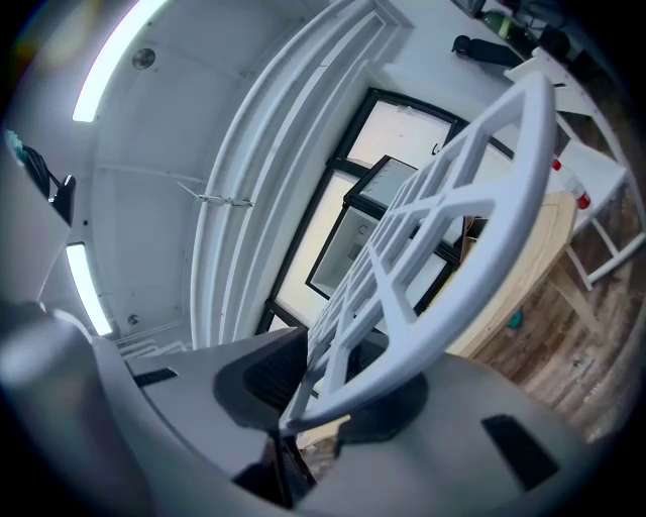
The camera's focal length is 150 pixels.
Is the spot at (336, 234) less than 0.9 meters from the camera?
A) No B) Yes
B
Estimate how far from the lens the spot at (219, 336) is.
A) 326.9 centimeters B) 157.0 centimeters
B
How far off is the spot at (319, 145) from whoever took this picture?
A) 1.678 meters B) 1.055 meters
B
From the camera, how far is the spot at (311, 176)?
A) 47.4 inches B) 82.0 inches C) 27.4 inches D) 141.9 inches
A
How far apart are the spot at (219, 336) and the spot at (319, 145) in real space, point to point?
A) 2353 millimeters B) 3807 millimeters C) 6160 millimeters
A
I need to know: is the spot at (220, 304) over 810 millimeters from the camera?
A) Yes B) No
A
